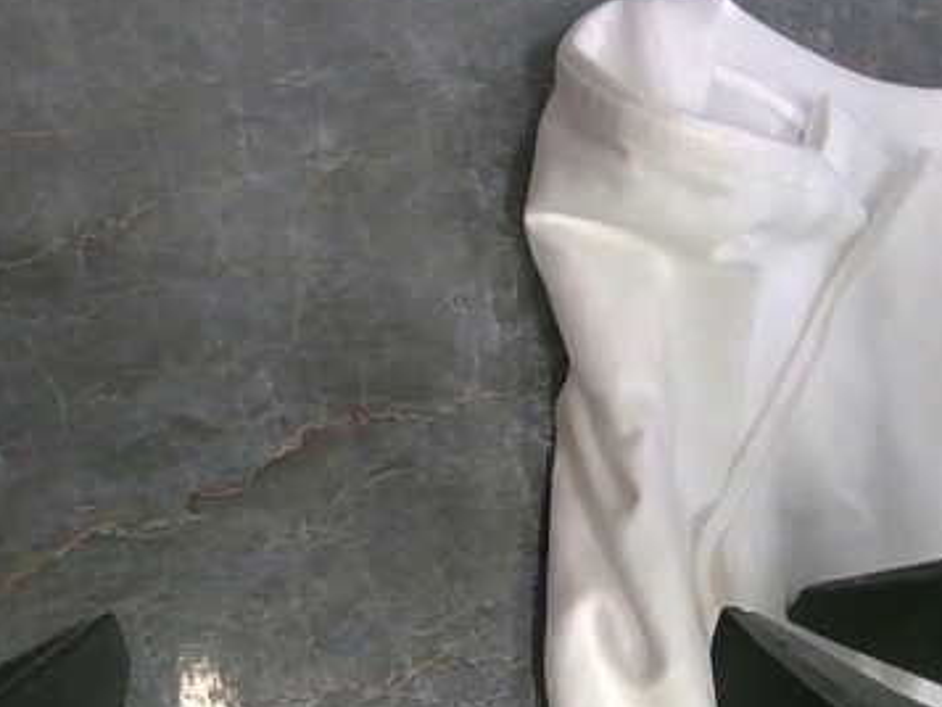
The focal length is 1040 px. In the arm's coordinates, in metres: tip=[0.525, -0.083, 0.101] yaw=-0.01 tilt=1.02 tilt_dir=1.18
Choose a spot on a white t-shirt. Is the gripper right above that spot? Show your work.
White t-shirt: at (861, 352)
Going straight down, the gripper lands at: (217, 612)
Gap right in the picture ≈ 0.197 m
Gap up in the picture ≈ 0.072 m
Picture right, in the arm's axes = (cos(yaw), sin(yaw)) = (cos(-0.01), sin(-0.01)) = (1.000, -0.010)
Picture up, in the arm's axes = (-sin(yaw), cos(yaw)) = (0.010, 1.000)
Move = gap right × picture right + gap up × picture up = 0.197 × (1.000, -0.010) + 0.072 × (0.010, 1.000) = (0.198, 0.070) m
Goal = tip + move = (0.525, -0.083) + (0.198, 0.070) = (0.723, -0.013) m
Length of the move = √(0.198² + 0.070²) = 0.210 m
Lined up (within 0.02 m)? 0.210 ≥ 0.02, so no
